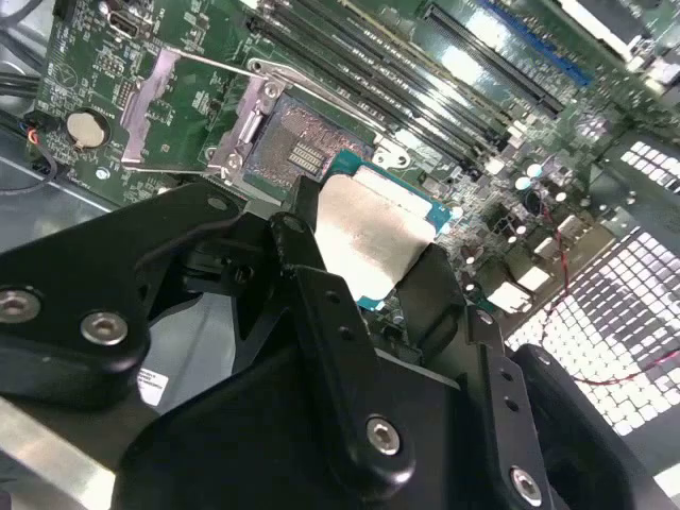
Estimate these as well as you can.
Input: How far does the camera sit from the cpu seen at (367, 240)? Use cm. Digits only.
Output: 14.7
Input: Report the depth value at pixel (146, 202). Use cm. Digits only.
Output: 9.1
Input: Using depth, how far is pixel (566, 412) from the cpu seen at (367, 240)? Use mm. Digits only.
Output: 78
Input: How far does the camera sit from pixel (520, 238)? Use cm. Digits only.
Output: 27.2
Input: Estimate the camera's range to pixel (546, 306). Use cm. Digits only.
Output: 25.5
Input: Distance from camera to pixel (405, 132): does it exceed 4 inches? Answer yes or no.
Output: Yes
